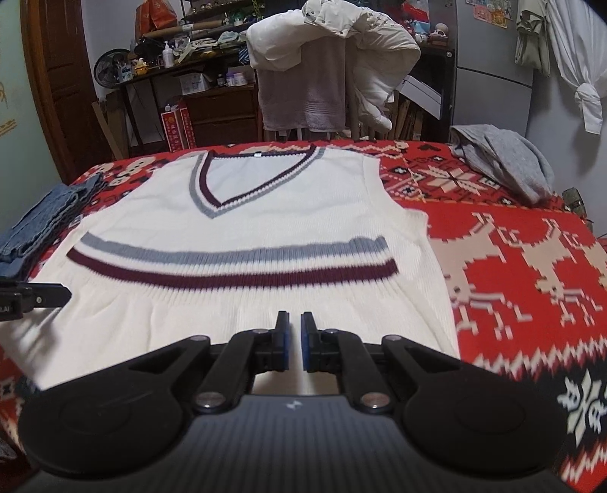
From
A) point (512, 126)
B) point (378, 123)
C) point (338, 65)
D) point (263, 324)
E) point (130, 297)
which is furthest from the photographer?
point (512, 126)

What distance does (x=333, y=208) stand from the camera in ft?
0.92

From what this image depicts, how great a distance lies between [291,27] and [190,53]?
115.5 centimetres

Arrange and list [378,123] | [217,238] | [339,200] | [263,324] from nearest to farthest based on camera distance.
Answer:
[263,324]
[217,238]
[339,200]
[378,123]

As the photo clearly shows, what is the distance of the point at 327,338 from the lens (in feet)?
0.32

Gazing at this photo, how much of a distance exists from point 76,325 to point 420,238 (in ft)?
1.03

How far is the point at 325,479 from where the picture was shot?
3.5cm

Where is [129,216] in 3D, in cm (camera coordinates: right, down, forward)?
(-21.0, -4.2, 31.8)

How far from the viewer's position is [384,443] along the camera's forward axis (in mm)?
41

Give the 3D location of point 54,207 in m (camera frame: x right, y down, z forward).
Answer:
(-0.394, -0.069, 0.338)

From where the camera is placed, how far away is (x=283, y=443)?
1.71 inches

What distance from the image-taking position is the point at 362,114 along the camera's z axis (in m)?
0.81

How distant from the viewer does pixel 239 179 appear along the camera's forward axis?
1.188ft

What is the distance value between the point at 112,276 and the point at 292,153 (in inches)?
12.25

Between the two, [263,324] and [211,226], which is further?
[211,226]

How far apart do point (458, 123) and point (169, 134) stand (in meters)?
1.91

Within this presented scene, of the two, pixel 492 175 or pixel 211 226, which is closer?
pixel 211 226

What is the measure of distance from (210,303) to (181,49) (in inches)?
74.19

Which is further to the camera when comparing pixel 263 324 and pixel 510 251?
pixel 510 251

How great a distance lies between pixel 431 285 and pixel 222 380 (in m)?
0.18

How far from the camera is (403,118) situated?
52.47 inches

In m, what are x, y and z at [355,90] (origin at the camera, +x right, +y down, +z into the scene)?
(0.198, -0.502, 0.772)

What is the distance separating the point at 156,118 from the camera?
6.664 feet
